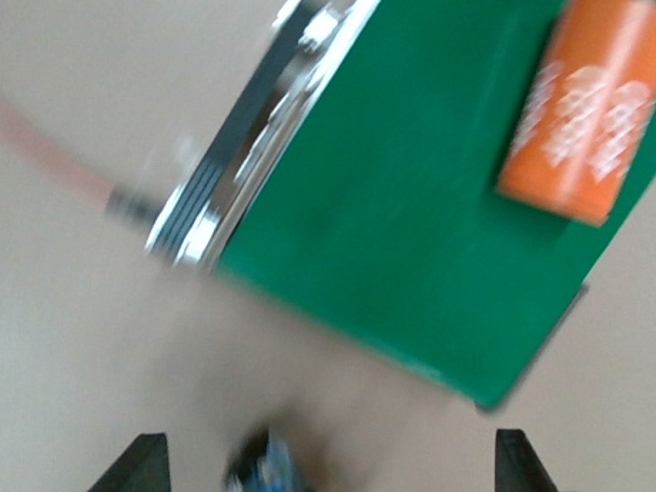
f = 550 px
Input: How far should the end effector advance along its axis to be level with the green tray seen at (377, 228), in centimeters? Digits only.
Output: 7.6
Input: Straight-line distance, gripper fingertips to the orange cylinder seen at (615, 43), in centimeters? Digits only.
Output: 17.6
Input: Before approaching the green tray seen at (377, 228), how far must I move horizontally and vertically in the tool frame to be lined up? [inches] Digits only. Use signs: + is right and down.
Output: [0.5, -2.3]
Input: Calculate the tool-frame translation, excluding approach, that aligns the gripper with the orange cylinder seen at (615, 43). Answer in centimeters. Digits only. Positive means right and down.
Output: [10.3, -13.1]
